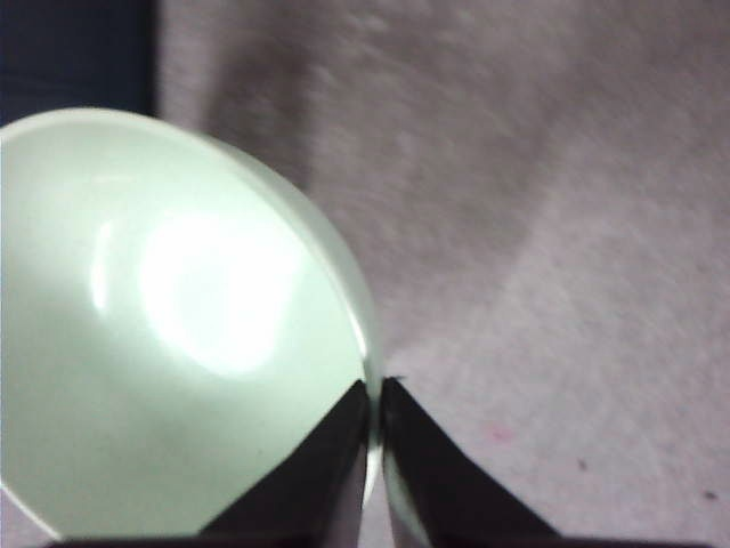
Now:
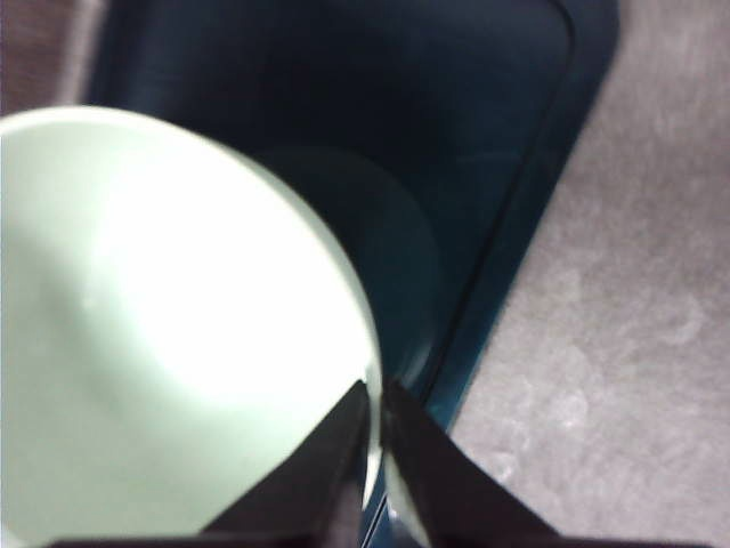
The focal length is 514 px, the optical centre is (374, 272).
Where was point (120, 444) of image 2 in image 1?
out of view
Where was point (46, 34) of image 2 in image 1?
out of view
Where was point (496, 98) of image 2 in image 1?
out of view
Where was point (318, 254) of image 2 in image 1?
moved
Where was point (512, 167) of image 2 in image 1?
[125, 28]
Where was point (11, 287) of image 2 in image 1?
out of view
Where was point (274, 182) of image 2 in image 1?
moved
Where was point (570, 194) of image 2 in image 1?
[173, 41]
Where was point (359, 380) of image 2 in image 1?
on the gripper
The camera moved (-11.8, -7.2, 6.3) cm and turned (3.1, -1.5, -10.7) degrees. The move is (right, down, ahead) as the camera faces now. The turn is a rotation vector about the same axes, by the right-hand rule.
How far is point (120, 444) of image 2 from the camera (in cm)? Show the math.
Same point in image 1: out of view, so can't triangulate
Estimated depth ≈ 17.2 cm
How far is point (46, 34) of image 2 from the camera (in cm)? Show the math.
Same point in image 1: out of view, so can't triangulate
Estimated depth ≈ 19.1 cm
